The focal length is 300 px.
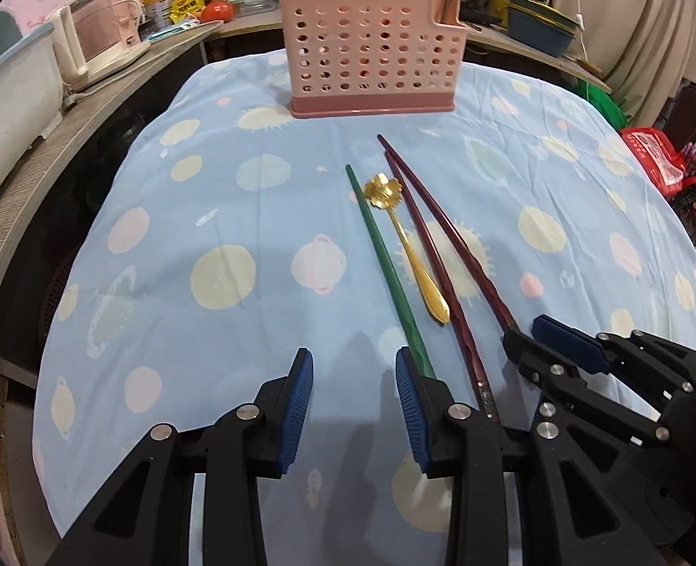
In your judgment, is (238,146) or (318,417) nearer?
(318,417)

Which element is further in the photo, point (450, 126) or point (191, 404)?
point (450, 126)

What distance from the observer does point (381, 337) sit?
0.162 meters

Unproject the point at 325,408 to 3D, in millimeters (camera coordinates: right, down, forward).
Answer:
(-11, 63, 142)

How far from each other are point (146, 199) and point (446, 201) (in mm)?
260

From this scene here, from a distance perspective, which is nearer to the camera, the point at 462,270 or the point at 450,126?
the point at 462,270

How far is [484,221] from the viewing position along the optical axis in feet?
0.671

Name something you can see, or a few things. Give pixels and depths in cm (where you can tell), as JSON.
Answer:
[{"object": "red bag", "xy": [659, 156]}, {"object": "gold flower-head spoon", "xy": [409, 248], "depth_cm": 19.2}, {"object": "green chopstick", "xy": [384, 263], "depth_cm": 18.6}, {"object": "pink kettle", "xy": [100, 44]}, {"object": "pink perforated utensil basket", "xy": [371, 49], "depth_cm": 21.7}]

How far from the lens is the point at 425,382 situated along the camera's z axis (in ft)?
0.311

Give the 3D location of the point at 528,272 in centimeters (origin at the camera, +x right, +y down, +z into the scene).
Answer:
(12.7, -0.7, 18.3)

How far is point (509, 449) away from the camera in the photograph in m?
0.063

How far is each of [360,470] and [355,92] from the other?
0.314 metres

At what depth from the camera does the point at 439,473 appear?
0.214 ft

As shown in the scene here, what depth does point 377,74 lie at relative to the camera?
242 millimetres

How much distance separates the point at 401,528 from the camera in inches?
4.25

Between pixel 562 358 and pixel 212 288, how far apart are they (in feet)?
0.661

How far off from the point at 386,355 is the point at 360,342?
0.016m

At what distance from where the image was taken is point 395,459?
0.418 feet
